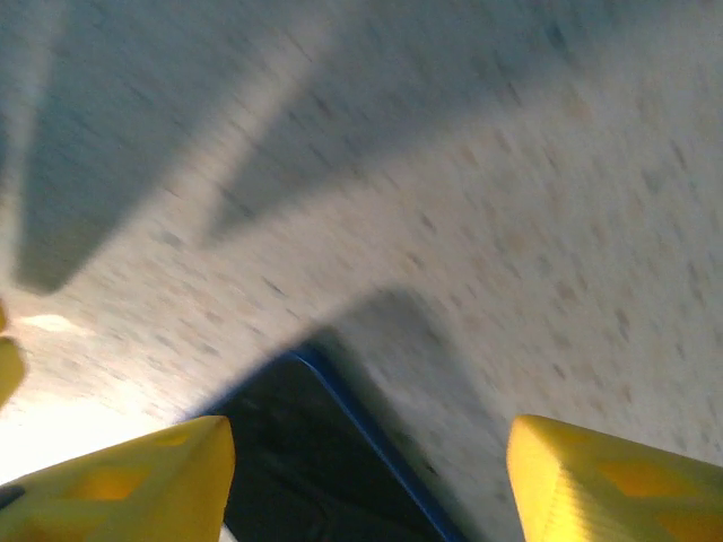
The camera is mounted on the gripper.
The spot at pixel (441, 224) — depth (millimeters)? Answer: 118 mm
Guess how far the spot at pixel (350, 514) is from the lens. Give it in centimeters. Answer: 14.1 cm
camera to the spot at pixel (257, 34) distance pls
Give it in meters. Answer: 0.124 m
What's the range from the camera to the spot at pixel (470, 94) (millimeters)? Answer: 109 mm
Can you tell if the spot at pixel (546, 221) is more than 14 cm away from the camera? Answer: No
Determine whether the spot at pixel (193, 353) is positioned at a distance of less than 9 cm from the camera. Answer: No
